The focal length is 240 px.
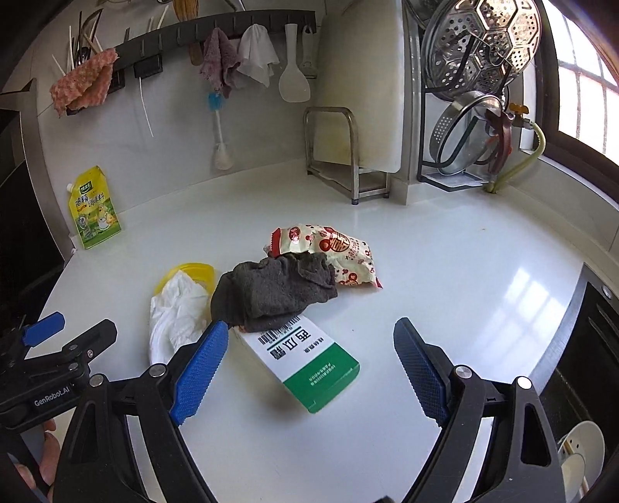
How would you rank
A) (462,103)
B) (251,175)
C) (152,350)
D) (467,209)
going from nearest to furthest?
(152,350) → (462,103) → (467,209) → (251,175)

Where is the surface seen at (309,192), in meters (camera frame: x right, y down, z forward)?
(-0.003, -0.142, 0.463)

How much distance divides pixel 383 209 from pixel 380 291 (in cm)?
19.6

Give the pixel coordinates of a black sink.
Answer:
[592, 348]

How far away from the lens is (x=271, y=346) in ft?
0.549

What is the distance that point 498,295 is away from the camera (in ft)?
0.703

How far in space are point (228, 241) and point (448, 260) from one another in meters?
0.311

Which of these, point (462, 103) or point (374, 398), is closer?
point (374, 398)

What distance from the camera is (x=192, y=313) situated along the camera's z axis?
0.668 feet

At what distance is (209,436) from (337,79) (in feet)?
1.740

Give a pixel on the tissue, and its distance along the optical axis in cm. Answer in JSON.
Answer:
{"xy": [178, 310], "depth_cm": 20.1}

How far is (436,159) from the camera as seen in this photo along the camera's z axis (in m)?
0.330

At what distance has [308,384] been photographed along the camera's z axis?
0.143 meters

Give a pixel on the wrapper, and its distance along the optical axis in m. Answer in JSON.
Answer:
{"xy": [337, 252], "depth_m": 0.218}

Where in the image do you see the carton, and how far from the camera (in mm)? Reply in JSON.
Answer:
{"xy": [310, 360], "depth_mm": 157}

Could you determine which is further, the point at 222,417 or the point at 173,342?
the point at 173,342

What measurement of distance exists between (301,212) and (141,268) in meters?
0.281

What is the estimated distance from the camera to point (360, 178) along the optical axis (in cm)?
40.8

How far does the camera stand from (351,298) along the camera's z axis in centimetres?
23.6

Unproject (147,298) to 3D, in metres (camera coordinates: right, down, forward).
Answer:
(-0.211, 0.044, 0.251)

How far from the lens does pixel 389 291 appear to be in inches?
9.41

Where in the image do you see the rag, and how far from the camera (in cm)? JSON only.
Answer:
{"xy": [279, 294], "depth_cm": 17.3}
